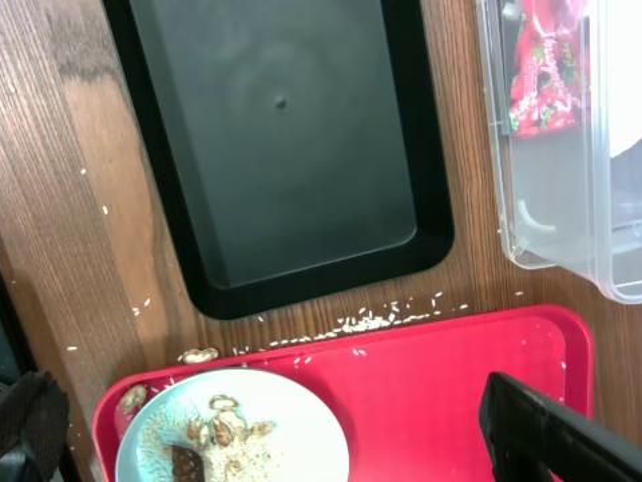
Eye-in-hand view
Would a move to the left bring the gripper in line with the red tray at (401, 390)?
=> no
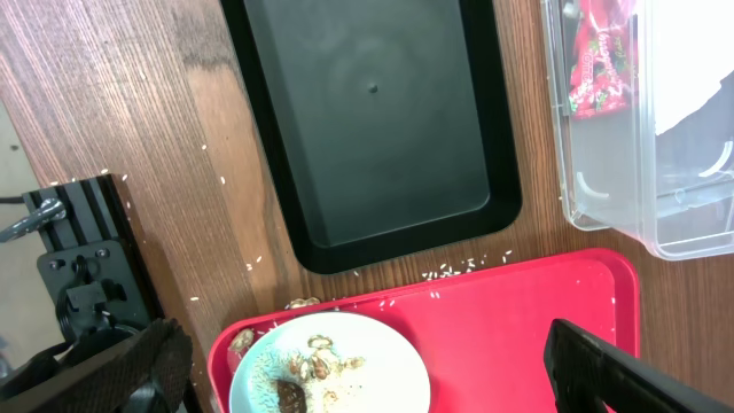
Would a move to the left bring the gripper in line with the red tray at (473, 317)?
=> no
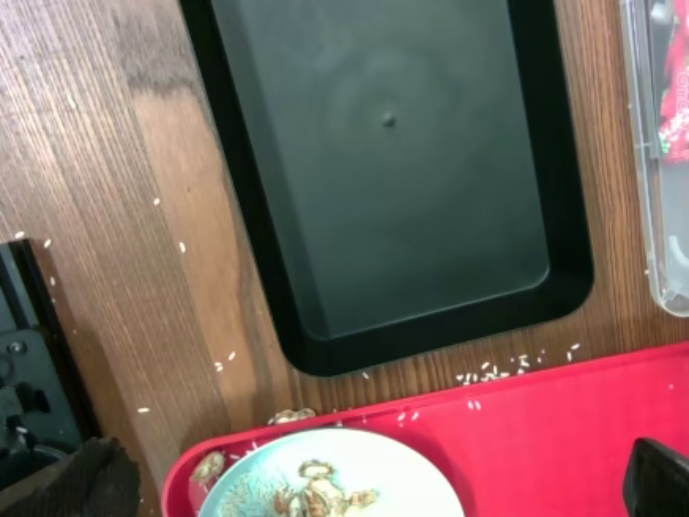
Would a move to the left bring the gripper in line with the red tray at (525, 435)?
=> no
